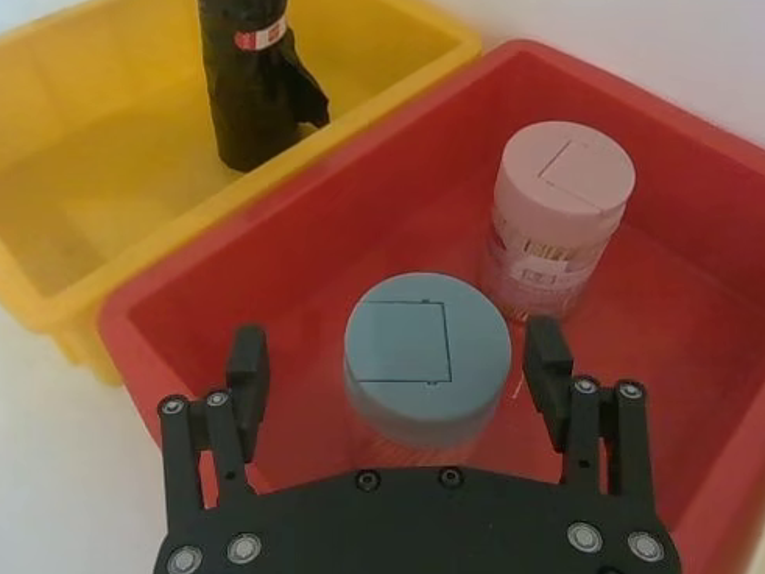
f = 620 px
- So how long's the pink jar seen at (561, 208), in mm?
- 84 mm.
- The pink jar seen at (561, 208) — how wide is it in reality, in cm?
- 4.6 cm.
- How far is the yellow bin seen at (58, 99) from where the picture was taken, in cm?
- 33.9 cm.
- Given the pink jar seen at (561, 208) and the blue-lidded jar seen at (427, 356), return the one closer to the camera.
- The blue-lidded jar.
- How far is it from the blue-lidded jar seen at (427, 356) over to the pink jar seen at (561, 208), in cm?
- 7.9 cm.
